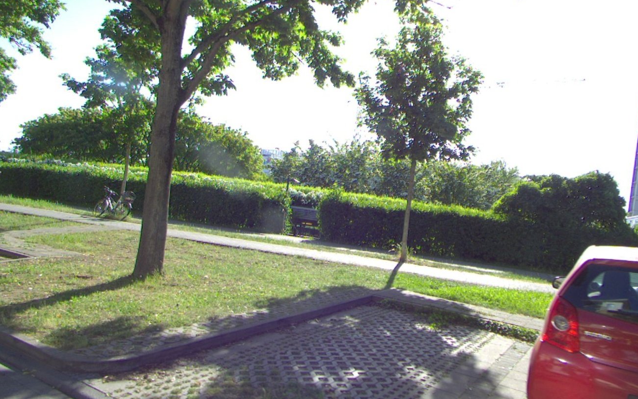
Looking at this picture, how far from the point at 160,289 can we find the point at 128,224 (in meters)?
9.10

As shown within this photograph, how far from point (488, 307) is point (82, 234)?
9.74 m

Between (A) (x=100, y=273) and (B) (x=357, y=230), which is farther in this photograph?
(B) (x=357, y=230)

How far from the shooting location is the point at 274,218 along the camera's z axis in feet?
63.7

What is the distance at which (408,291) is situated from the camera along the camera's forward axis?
8.79m

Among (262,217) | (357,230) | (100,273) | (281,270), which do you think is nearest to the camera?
(100,273)

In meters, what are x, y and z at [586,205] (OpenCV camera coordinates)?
(8.56, 0.18, 15.28)

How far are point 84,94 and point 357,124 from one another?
29.4ft

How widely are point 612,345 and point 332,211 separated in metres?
14.7

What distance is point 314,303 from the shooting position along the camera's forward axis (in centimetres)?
704

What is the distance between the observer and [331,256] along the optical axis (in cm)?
1227

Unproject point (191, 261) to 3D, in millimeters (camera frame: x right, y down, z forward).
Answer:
(-2638, 1248, 10113)

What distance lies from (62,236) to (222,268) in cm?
494

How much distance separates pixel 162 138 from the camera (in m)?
7.73

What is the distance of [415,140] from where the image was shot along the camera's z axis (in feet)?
41.1

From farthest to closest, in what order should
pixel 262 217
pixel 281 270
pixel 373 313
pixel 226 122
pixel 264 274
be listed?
1. pixel 226 122
2. pixel 262 217
3. pixel 281 270
4. pixel 264 274
5. pixel 373 313

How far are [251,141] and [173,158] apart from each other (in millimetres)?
35196

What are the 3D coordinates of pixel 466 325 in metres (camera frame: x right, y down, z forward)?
(2.16, 1.78, 6.95)

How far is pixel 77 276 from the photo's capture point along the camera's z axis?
7398mm

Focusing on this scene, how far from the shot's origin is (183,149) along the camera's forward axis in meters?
39.4

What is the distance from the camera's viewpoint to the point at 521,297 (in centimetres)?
863

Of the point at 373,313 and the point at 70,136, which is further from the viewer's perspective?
the point at 70,136

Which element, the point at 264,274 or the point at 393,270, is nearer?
the point at 264,274
